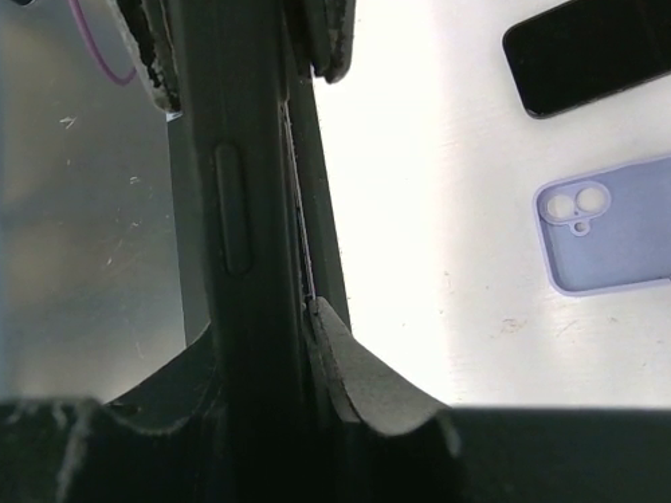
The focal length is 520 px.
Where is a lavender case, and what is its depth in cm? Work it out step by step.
Location: (627, 226)
Endpoints: (619, 168), (643, 285)
Span in pixels = √((643 − 619)² + (285 − 168)²) = 119 px
Real span ≈ 7.3 cm
Depth = focal length × real span ÷ span in pixels = 520 × 7.3 ÷ 119 = 31.9 cm
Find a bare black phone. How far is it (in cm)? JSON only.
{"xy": [636, 28], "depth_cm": 32.2}
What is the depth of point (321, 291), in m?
0.420
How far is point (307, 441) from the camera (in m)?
0.077
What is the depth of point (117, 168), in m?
0.551
